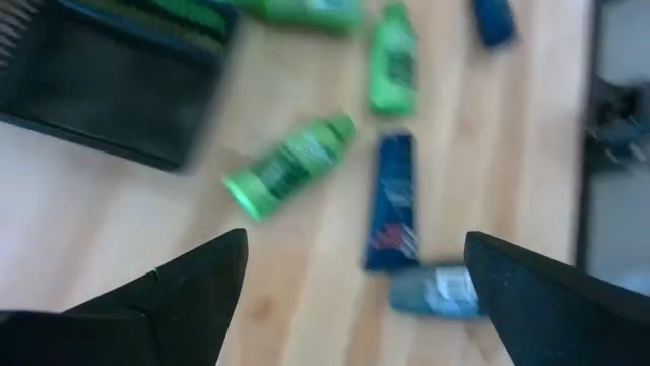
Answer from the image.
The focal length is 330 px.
Query: Rotate the picture 270 degrees clockwise. Does the navy tube end up above or below the green packet at (x=289, y=168)?
Result: Above
Query: Were the photo printed and hung upside down on a wall, which of the grey bottle at (x=437, y=291) or the navy tube would be seen nearer the ceiling?
Result: The grey bottle
Query: As a shutter curtain closes across the frame starting from the left, which is hidden last, the green packet at (x=289, y=168) or the navy tube?
Result: The navy tube
Query: Relative to the gripper, which way, left or right in the camera view, is the grey bottle at (x=437, y=291)'s sideways misalignment?
Result: Right
Query: Compared with the green packet at (x=289, y=168), does the grey bottle at (x=437, y=291) have more room between it and the photo's top edge?
Result: Yes
